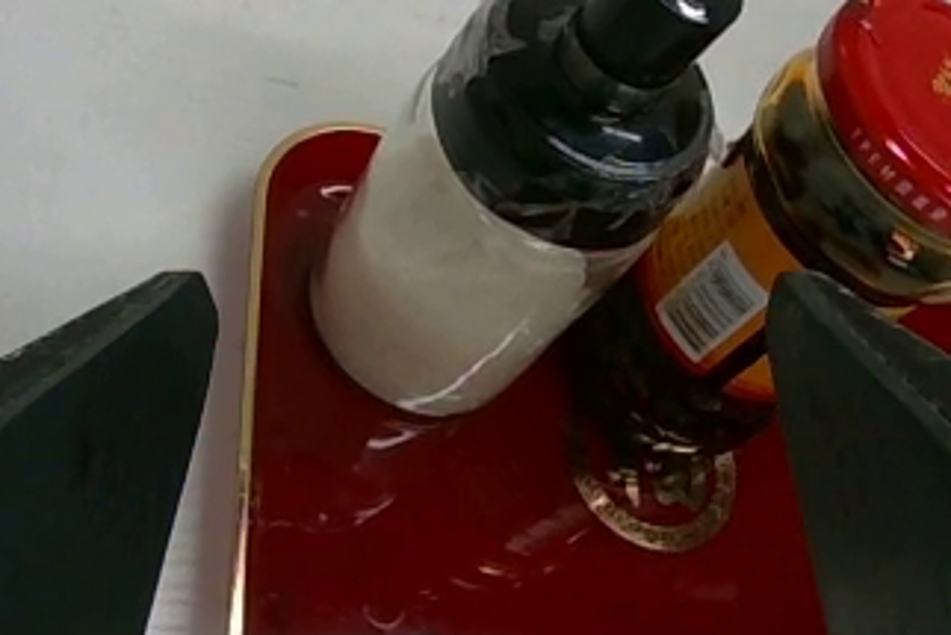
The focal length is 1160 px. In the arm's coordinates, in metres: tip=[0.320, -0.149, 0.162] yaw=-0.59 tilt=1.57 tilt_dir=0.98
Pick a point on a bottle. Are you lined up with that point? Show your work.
Bottle: at (515, 199)
Where the gripper would land, going straight down: (225, 612)
Offset right in the image ≈ 0.027 m
Offset up in the image ≈ 0.062 m
Image right, in the arm's axes = (cos(yaw), sin(yaw)) = (cos(-0.59), sin(-0.59)) = (0.831, -0.556)
Image up, in the arm's axes = (-sin(yaw), cos(yaw)) = (0.556, 0.831)
Move = offset right · image right + offset up · image up = 0.027 · (0.831, -0.556) + 0.062 · (0.556, 0.831) = (0.057, 0.037) m
Target = tip + move = (0.320, -0.149) + (0.057, 0.037) = (0.377, -0.112) m
Distance to move = √(0.057² + 0.037²) = 0.068 m
Lined up (within 0.02 m)? 0.068 ≥ 0.02, so no
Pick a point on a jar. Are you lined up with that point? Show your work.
Jar: at (899, 155)
Where the gripper would land, going straight down: (225, 612)
Offset right in the image ≈ 0.091 m
Offset up in the image ≈ 0.065 m
Image right, in the arm's axes = (cos(yaw), sin(yaw)) = (cos(-0.59), sin(-0.59)) = (0.831, -0.556)
Image up, in the arm's axes = (-sin(yaw), cos(yaw)) = (0.556, 0.831)
Move = offset right · image right + offset up · image up = 0.091 · (0.831, -0.556) + 0.065 · (0.556, 0.831) = (0.112, 0.003) m
Target = tip + move = (0.320, -0.149) + (0.112, 0.003) = (0.432, -0.146) m
Distance to move = √(0.112² + 0.003²) = 0.112 m
Lined up (within 0.02 m)? 0.112 ≥ 0.02, so no
